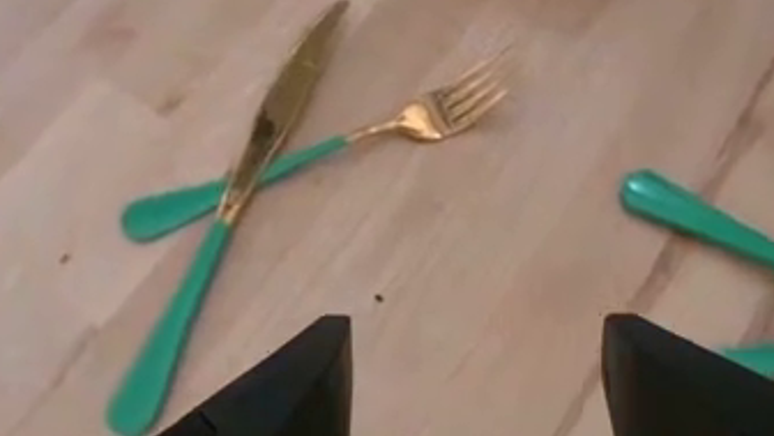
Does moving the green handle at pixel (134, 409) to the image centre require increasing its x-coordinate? yes
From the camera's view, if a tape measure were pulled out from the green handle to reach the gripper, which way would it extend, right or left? right
